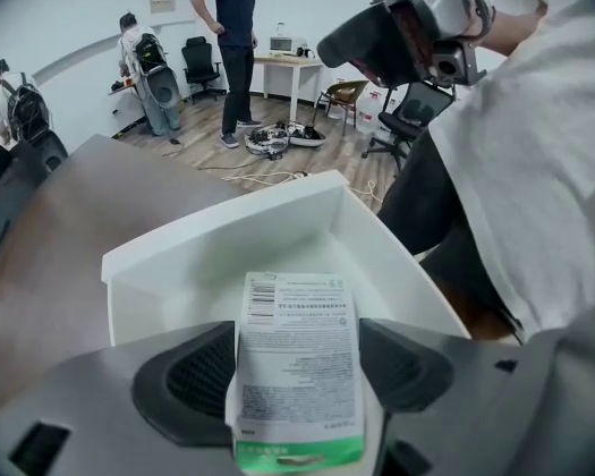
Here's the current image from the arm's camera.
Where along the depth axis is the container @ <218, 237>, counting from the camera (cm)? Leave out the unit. 9.5
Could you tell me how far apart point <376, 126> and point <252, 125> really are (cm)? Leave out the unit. 141.8
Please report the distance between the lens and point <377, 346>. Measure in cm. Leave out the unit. 6.5
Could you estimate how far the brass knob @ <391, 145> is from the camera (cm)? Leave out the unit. no brass knob visible
